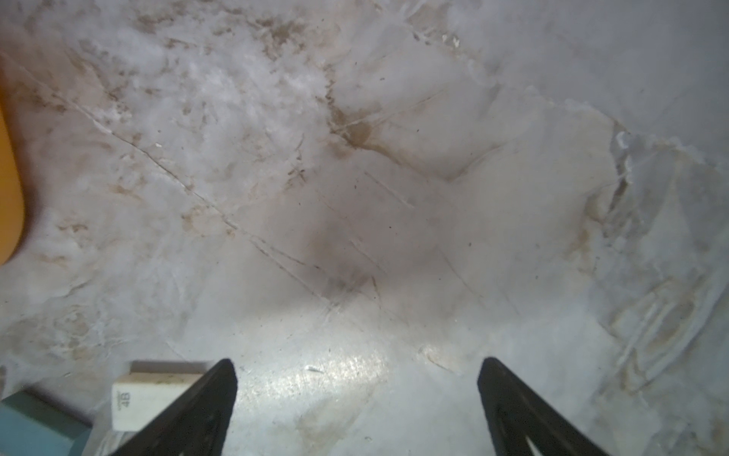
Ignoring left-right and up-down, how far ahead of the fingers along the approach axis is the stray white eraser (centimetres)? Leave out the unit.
1.7
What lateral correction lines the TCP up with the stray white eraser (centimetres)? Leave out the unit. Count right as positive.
-11.0
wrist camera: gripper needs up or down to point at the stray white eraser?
down
